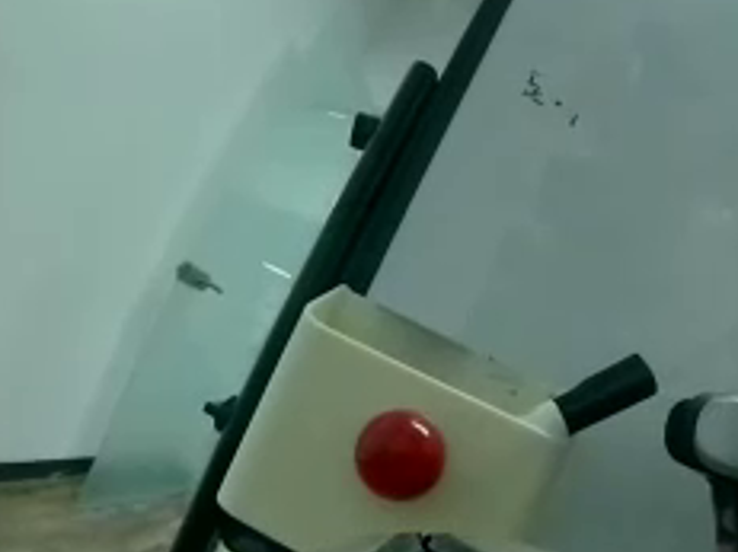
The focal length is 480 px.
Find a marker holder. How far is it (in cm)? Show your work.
Pixel: (340, 374)
Opposite edges: (266, 392), (526, 522)
Size in pixels = √((526 - 266)² + (522 - 392)²) = 291 px
Physical size ≈ 11.0 cm
Distance = focal length · physical size / size in pixels = 480 · 11.0 / 291 = 18.1 cm
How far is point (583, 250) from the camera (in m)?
0.299
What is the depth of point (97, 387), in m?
1.743
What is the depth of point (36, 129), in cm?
116.1
